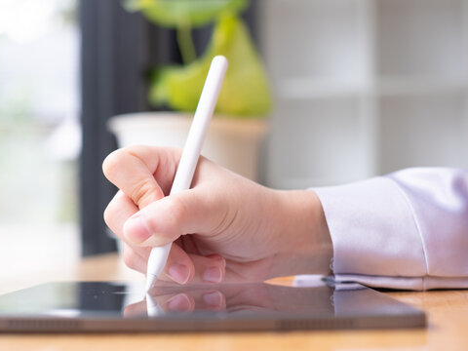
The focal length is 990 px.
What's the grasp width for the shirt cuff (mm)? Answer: approx. 73 millimeters
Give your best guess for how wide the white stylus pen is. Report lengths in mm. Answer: approx. 8 millimeters
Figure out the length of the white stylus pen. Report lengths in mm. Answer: approx. 132 millimeters
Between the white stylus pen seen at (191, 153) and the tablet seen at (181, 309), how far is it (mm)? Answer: approx. 112 millimeters
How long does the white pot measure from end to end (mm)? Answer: approx. 141 millimeters
